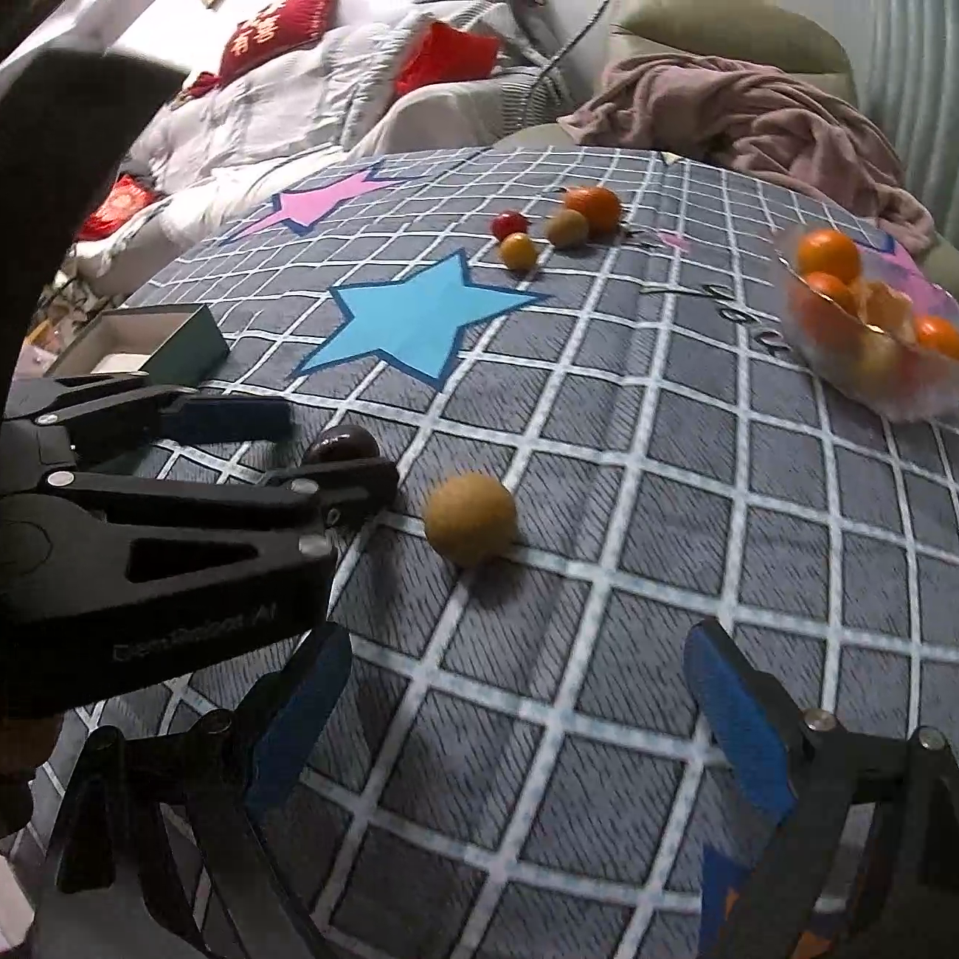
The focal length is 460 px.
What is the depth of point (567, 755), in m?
0.103
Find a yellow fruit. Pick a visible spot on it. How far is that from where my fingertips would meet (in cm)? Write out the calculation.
Where the fingertips would meet: at (519, 629), depth: about 12.9 cm
Yellow fruit: at (470, 528), depth: about 12.1 cm
Forward = object depth - fingertip depth = 12.1 - 12.9 = -0.8 cm
Right of the fingertips: about -1.3 cm
Down from the fingertips: about -3.0 cm
Total distance = sqrt(forward^2 + right^2 + down^2) = sqrt((-0.8)^2 + (-1.3)^2 + (-3.0)^2) = 3.4 cm
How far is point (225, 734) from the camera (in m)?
0.063
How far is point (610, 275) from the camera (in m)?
0.225
